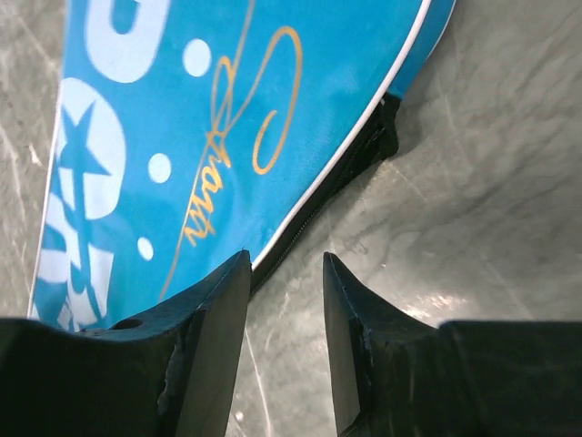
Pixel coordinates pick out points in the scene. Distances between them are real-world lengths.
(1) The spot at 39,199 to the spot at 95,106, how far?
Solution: 16.7 centimeters
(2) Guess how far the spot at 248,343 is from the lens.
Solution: 23.8 centimeters
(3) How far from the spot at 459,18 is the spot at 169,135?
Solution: 15.8 centimeters
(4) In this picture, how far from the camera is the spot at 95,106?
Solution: 23.0 centimeters
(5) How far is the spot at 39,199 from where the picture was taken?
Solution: 33.8 centimeters
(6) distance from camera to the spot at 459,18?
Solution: 15.0 centimeters
